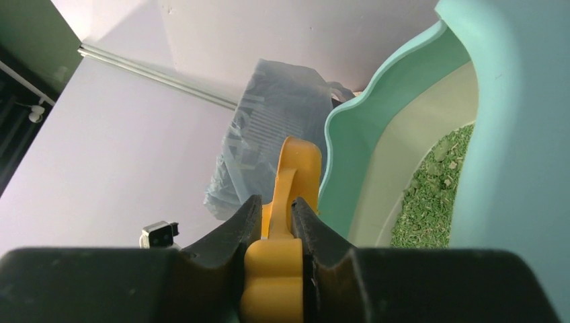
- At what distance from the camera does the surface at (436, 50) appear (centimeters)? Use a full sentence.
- The range from the camera to the surface at (436, 50) is 25.7 centimeters.
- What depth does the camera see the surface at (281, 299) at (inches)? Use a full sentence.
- From the lens, the surface at (281, 299) is about 3.0 inches away.
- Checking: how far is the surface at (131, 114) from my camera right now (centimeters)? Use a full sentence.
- In this image, the depth of the surface at (131, 114) is roughly 97.7 centimeters.
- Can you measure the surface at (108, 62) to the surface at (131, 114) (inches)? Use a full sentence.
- From the surface at (108, 62) to the surface at (131, 114) it is 7.8 inches.
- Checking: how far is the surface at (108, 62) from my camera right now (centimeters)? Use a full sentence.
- The surface at (108, 62) lies at roughly 98.7 centimeters from the camera.
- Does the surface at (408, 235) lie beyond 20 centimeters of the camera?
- yes
